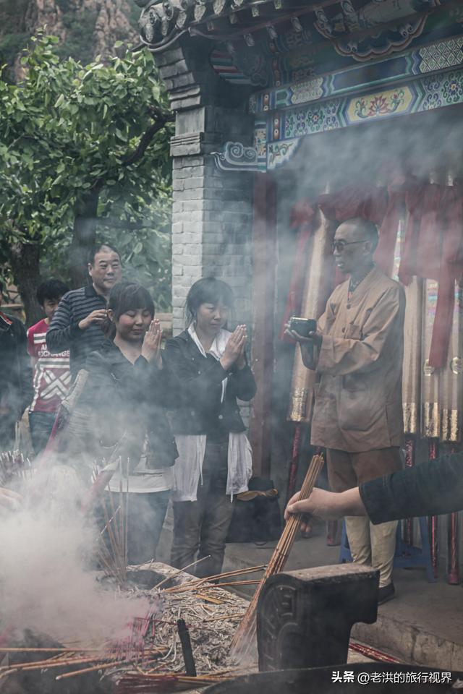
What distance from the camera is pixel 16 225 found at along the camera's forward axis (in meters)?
12.1

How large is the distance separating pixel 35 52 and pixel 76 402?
602 cm

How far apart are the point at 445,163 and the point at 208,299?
5.87 ft

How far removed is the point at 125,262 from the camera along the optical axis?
14.5 metres

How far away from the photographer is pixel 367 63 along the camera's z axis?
229 inches

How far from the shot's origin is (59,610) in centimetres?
338

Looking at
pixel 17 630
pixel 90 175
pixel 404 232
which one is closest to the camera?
pixel 17 630

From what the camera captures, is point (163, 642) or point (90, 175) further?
point (90, 175)

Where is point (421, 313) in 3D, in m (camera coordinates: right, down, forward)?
(1.27, -0.22, 5.69)

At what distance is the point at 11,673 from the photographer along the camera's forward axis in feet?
9.77

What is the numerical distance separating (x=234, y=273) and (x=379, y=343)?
209 cm

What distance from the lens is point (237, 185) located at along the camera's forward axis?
6871 mm

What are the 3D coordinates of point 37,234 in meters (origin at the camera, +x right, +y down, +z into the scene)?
(-2.74, -1.59, 12.05)

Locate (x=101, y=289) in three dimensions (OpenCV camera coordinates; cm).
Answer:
(-89, -40, 586)

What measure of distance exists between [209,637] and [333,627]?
2.97 ft

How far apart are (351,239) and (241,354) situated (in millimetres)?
959

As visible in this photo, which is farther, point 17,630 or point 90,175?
point 90,175

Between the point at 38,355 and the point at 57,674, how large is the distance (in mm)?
3915

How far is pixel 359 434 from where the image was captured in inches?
203

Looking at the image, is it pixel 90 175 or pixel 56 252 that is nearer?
pixel 90 175

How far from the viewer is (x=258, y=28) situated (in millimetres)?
5949

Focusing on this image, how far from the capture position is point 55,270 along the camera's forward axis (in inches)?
565

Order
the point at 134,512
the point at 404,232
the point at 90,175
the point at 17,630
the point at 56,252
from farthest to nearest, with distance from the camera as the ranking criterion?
the point at 56,252, the point at 90,175, the point at 404,232, the point at 134,512, the point at 17,630
